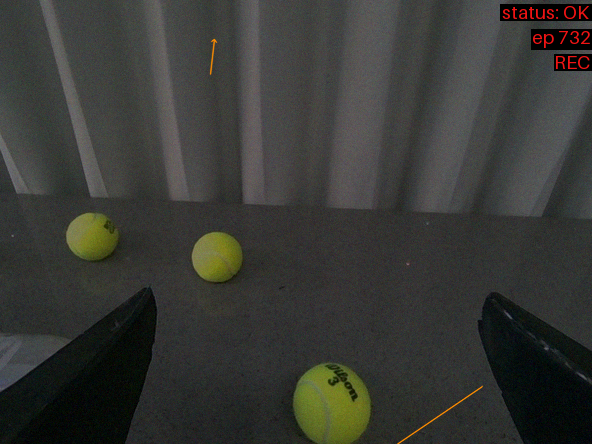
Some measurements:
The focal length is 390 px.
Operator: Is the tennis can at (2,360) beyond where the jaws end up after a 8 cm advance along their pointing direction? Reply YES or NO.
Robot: YES
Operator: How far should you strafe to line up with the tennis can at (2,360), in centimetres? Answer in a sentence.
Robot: For the fingers to line up with the tennis can at (2,360), the hand should shift 24.2 cm to the left.
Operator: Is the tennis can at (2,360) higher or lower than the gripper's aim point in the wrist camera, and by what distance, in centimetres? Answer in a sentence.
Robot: In the gripper frame, the vertical correction needed to align with the tennis can at (2,360) is 19.9 cm down.
